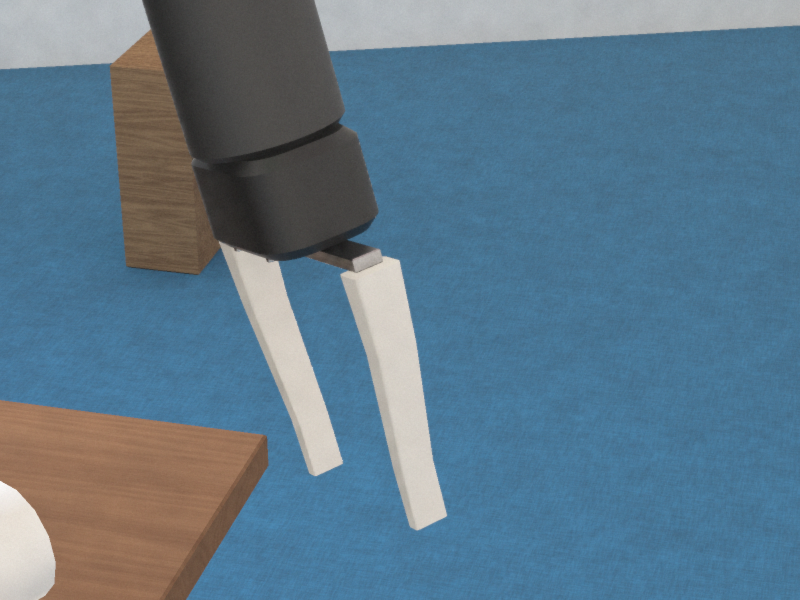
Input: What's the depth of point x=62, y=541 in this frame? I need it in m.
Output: 1.39 metres
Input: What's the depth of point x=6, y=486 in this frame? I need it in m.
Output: 1.21 metres
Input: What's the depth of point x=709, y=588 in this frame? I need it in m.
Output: 2.53 metres
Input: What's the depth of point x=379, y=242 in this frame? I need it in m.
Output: 3.44 metres
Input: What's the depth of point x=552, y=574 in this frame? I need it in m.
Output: 2.56 metres
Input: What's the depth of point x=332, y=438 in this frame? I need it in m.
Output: 0.94 metres
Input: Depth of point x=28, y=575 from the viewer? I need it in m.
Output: 1.19 metres
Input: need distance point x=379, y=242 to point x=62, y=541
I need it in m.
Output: 2.08 metres
